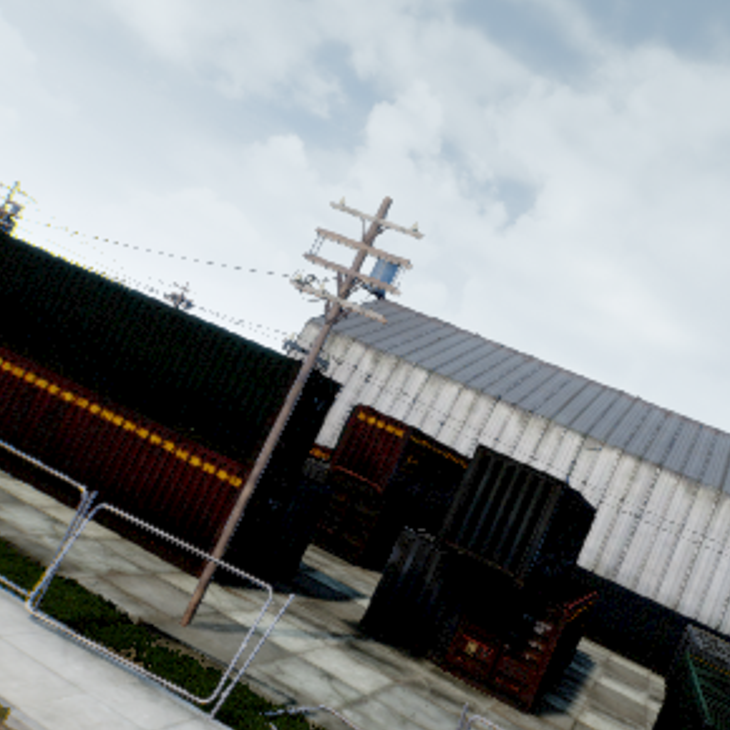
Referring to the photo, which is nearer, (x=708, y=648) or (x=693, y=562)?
(x=708, y=648)

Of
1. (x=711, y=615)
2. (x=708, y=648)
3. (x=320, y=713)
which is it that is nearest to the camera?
(x=320, y=713)

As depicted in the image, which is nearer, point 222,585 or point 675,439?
point 222,585

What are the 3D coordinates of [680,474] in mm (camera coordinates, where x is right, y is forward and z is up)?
(22700, 54751, -7934)

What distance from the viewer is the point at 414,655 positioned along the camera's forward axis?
2237 centimetres

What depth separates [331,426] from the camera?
63.1 metres

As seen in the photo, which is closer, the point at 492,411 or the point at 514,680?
the point at 514,680

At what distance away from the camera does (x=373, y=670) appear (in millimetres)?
19366

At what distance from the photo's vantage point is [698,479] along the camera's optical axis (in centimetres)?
5450

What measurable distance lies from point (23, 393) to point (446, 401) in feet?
134

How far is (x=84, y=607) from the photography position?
16.0 metres

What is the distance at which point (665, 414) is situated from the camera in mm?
65701

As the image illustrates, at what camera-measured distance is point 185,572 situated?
21057mm

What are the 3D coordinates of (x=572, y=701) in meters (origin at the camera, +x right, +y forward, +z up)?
(6.76, 25.06, -10.76)

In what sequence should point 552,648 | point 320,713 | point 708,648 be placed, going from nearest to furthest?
point 320,713 < point 552,648 < point 708,648

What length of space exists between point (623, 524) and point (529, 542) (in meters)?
37.1

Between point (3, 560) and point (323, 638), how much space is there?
7.71 meters

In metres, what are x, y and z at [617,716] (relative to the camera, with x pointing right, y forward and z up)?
(8.45, 25.65, -11.59)

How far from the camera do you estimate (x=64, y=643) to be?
13.8 meters

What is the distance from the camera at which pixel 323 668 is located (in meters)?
18.0

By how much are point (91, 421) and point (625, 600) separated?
95.6 ft

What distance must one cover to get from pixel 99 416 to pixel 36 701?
1228cm

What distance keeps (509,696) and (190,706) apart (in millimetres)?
10976
